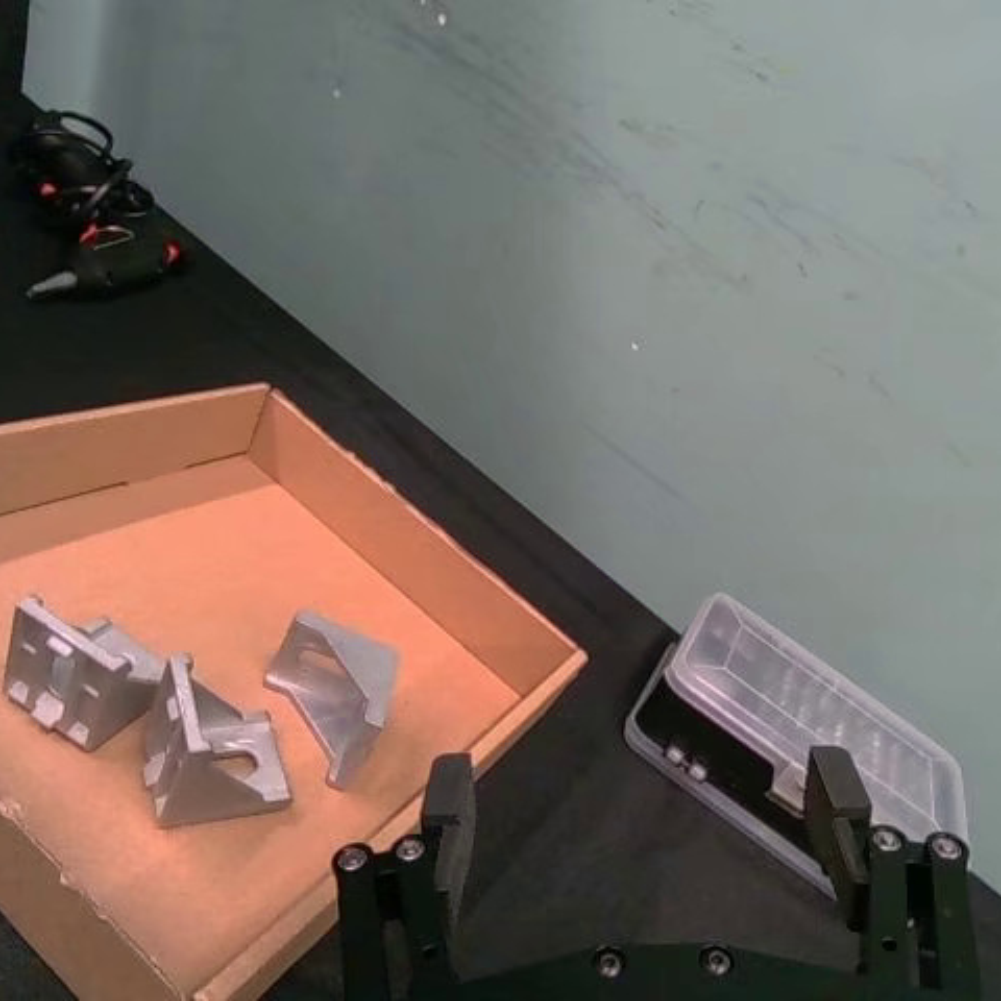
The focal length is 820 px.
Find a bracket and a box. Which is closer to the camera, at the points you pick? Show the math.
Bracket: pixel (184, 760), depth ≈ 22.6 cm
Box: pixel (201, 516), depth ≈ 35.5 cm
Comparison: 22.6 < 35.5
Closer to the camera: bracket
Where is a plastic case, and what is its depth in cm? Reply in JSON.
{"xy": [730, 714], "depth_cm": 35.9}
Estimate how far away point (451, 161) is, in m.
0.771
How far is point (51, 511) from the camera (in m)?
0.316
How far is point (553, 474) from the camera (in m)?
0.807
